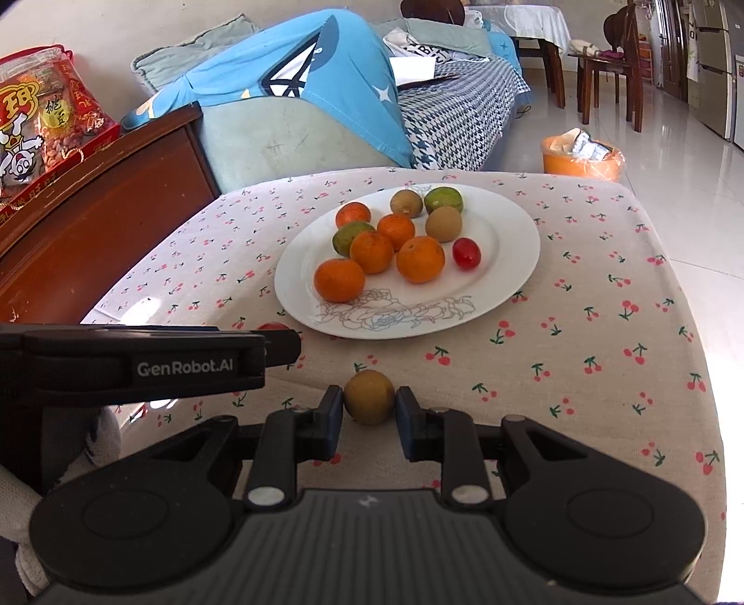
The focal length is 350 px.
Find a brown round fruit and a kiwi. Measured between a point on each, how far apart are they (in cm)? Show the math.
Brown round fruit: pixel (368, 393), depth ≈ 13.4 cm
Kiwi: pixel (407, 202), depth ≈ 29.1 cm
Difference in the image plane ≈ 13.3 cm
Depth difference = 29.1 - 13.4 = 15.7 cm
Straight-line distance = √(difference in the image plane² + depth difference²) = √(13.3² + 15.7²) = 20.6 cm
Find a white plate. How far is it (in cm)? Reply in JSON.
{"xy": [394, 307], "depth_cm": 22.0}
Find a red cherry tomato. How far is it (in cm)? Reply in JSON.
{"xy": [466, 252], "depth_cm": 22.4}
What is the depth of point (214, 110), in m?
0.426
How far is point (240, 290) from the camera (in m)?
0.293
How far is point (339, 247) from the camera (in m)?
0.268
